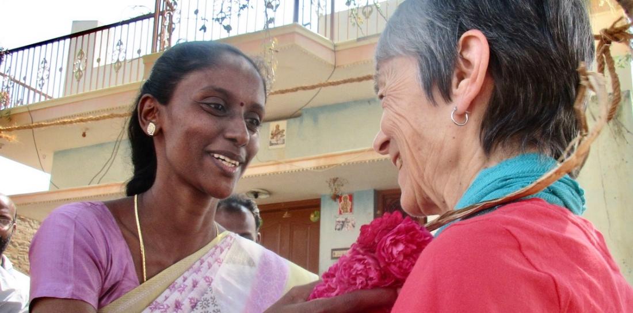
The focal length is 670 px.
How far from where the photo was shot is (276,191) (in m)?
9.75

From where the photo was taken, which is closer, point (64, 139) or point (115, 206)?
point (115, 206)

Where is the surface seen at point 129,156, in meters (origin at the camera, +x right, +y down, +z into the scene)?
(-0.78, 0.00, 2.79)

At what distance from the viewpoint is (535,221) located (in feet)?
3.55

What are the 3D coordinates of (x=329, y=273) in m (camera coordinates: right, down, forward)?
(0.03, 0.25, 1.43)

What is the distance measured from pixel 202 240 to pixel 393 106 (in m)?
1.30

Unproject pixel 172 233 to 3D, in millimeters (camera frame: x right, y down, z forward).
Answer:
(-516, 277, 2400)

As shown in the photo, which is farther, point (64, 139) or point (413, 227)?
point (64, 139)

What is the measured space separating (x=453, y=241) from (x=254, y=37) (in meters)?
7.80

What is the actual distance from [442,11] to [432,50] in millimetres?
90

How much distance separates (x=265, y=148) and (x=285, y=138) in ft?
1.18

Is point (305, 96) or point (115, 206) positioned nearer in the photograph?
point (115, 206)

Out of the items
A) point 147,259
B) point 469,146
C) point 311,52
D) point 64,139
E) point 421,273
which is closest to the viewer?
point 421,273

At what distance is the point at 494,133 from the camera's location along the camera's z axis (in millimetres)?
1255

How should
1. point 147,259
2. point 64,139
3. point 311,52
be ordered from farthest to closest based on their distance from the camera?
1. point 64,139
2. point 311,52
3. point 147,259

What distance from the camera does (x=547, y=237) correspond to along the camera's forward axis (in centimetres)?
105

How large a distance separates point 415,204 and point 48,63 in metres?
11.3

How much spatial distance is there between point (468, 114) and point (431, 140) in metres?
0.09

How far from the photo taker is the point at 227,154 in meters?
2.37

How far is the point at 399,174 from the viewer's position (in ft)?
4.91

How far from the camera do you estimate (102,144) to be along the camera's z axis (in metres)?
11.5

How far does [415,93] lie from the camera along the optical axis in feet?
4.52

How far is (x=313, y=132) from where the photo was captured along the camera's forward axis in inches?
376
